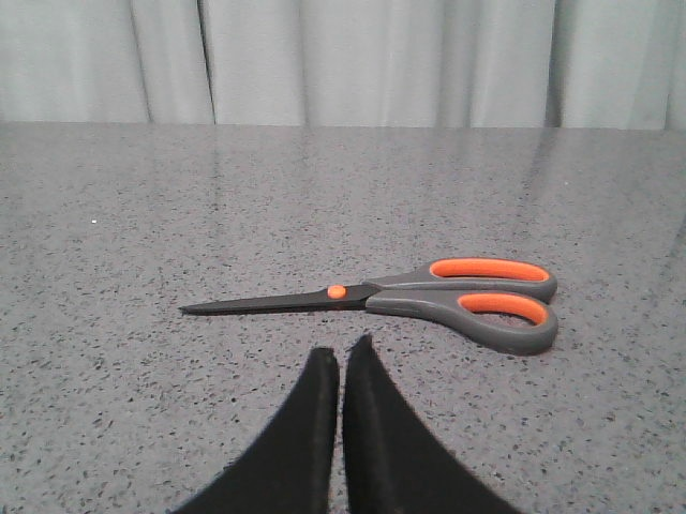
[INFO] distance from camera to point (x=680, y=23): 61.2 cm.
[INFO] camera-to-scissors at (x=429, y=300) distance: 27.2 cm.
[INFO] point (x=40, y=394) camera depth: 21.8 cm.
